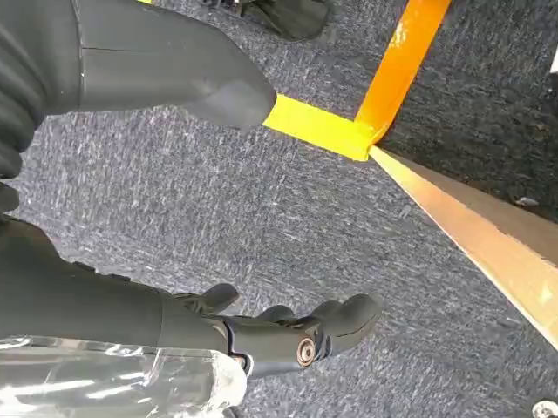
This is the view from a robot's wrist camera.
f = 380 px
- what is distance of the spot at pixel column 203, row 248 to the camera
In centimetres, please.
- 70.2 cm
- what is distance of the spot at pixel column 126, row 253 to the camera
In centimetres, please.
- 73.0 cm
- what is distance of the spot at pixel column 241, row 205 to the camera
In centimetres, please.
- 67.0 cm
